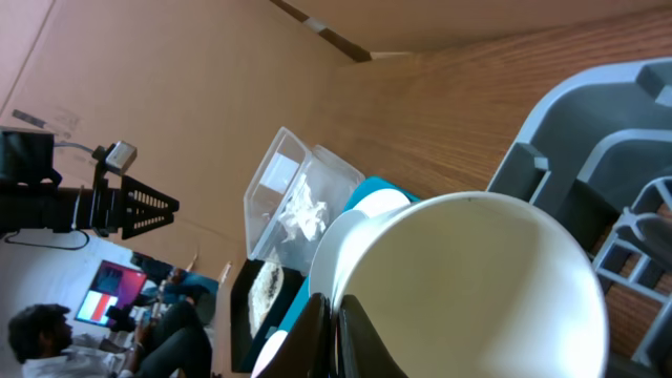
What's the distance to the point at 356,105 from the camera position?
around 0.720 metres
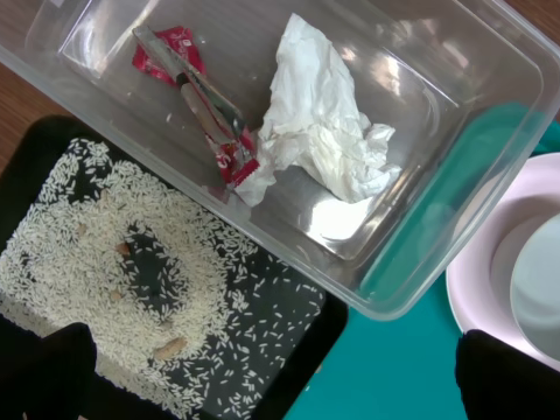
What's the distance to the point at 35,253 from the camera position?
around 0.310 metres
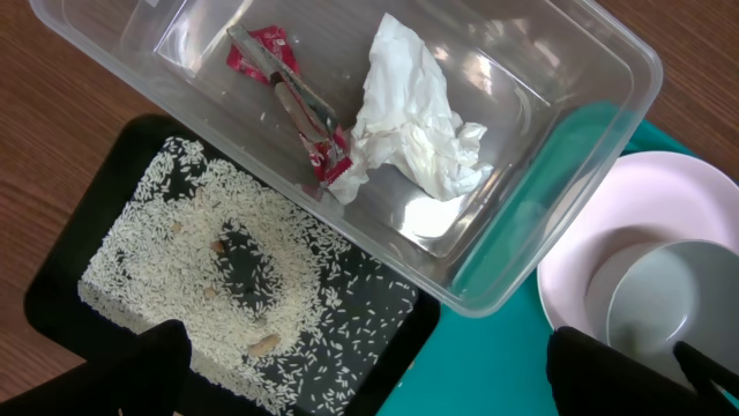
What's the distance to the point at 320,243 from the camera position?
around 0.313 metres
